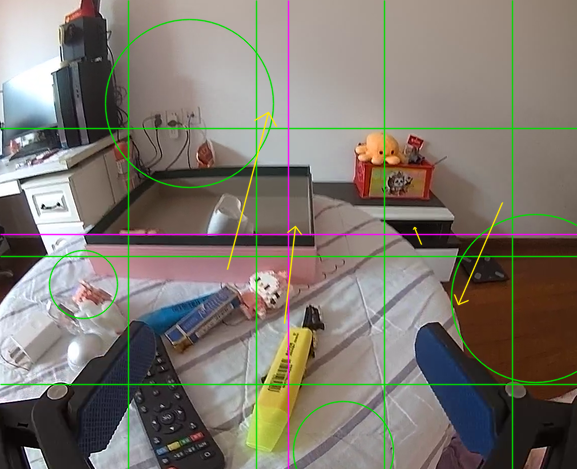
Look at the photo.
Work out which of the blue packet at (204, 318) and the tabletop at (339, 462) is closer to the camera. The tabletop
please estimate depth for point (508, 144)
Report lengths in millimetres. 1367 mm
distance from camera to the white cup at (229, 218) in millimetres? 363 mm
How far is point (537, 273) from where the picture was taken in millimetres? 1430 mm
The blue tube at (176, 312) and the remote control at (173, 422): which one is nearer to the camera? The remote control
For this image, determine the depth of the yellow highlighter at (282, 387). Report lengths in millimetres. 200 mm
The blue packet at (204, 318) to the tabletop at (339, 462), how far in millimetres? 169 mm
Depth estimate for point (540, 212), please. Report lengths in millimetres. 1550 mm
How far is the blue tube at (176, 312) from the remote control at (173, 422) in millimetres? 118 mm
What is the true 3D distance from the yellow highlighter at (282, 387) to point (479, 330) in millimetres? 1285 mm
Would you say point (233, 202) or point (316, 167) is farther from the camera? Point (316, 167)
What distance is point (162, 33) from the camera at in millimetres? 1158 mm
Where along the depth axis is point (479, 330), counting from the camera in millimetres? 1124 mm
